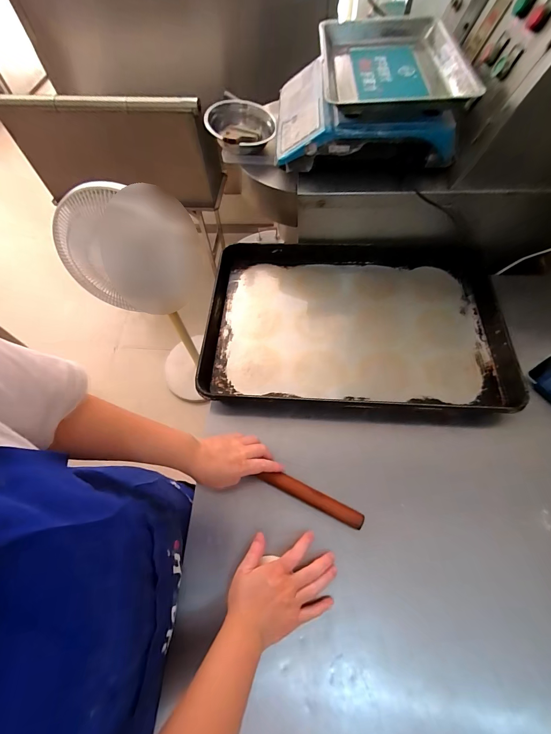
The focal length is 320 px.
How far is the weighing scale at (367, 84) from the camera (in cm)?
67.7
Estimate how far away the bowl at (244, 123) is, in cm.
74.1
